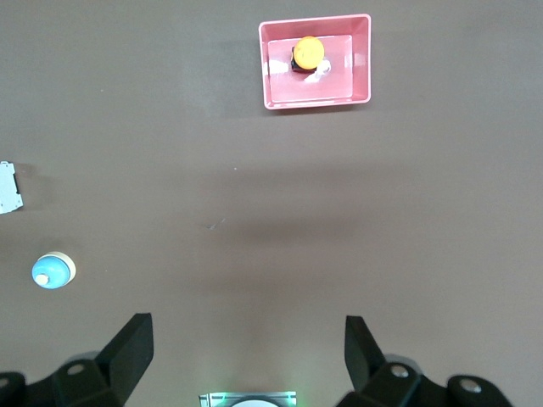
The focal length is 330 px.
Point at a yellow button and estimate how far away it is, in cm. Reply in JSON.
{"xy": [308, 54], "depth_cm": 41.8}
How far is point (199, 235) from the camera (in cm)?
57.1
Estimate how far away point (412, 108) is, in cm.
51.4
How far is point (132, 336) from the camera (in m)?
0.128
